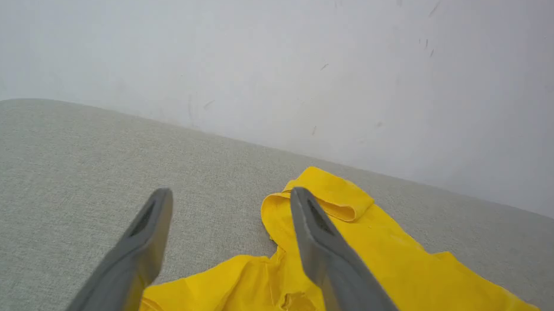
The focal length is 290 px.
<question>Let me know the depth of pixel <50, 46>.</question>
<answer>Around 503 millimetres.</answer>
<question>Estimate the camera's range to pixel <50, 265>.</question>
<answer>Pixel <50, 265> sits about 188 millimetres away.</answer>
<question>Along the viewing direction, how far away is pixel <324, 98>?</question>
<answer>587 millimetres from the camera.</answer>
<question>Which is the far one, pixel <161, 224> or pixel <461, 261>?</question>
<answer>Pixel <461, 261> is farther.</answer>
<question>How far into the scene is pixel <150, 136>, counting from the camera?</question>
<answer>Depth: 388 millimetres.</answer>
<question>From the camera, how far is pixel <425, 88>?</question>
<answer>Pixel <425, 88> sits about 588 millimetres away.</answer>
